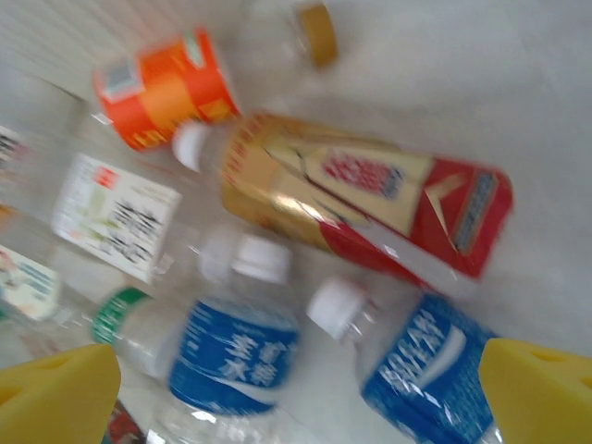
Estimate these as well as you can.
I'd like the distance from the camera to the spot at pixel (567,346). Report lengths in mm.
About 188 mm from the camera.

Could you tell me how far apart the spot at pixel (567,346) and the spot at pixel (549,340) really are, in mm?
Just about 8 mm.

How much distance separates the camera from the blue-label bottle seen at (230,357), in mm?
About 174 mm from the camera.

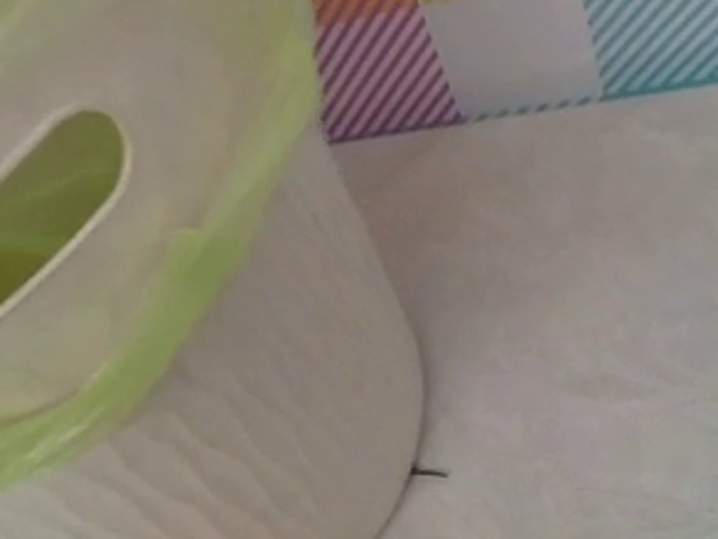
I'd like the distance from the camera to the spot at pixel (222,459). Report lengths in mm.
About 325 mm from the camera.

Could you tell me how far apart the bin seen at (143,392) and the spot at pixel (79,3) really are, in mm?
Just about 108 mm.

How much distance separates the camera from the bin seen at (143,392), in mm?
About 257 mm from the camera.

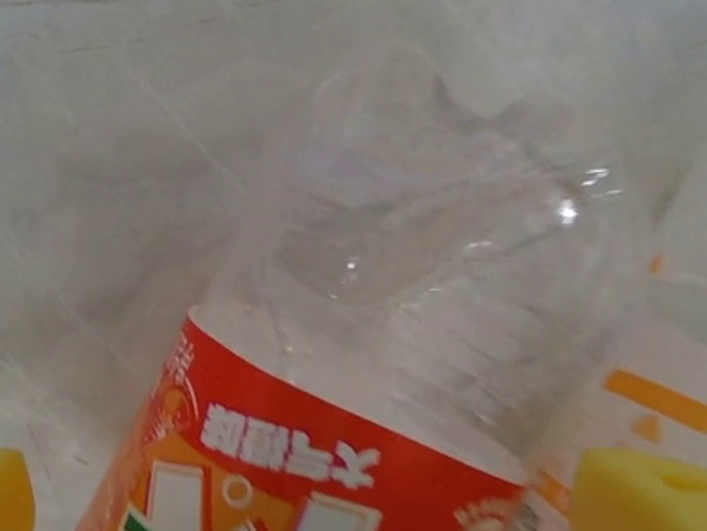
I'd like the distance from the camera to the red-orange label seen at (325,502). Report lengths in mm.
About 75 mm from the camera.

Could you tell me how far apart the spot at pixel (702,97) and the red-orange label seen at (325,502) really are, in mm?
Just about 129 mm.

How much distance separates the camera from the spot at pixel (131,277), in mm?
About 122 mm from the camera.

